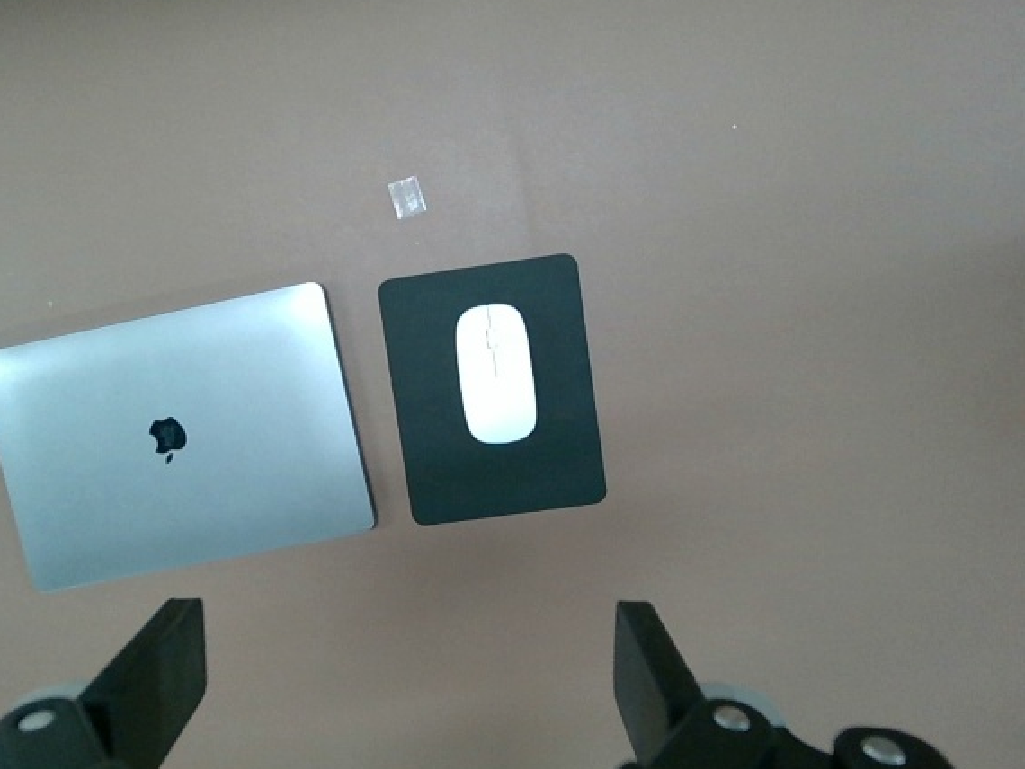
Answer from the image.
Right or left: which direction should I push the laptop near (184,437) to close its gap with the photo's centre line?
Right.
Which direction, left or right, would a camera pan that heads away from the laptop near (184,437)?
Right.
